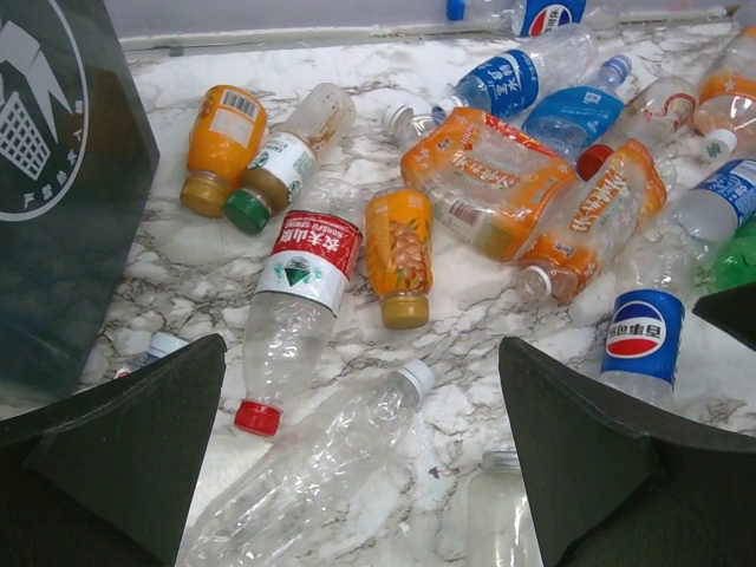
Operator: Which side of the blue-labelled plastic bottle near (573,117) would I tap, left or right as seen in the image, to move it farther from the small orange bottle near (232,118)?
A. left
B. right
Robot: A
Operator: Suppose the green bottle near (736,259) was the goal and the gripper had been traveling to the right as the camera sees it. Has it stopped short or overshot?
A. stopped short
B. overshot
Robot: A
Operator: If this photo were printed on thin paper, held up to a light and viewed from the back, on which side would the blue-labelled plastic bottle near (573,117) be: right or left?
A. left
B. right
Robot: A
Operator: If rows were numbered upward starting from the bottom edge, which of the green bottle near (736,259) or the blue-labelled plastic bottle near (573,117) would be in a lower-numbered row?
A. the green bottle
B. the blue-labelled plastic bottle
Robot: A
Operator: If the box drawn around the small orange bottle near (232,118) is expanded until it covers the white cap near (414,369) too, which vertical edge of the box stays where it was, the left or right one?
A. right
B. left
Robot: B
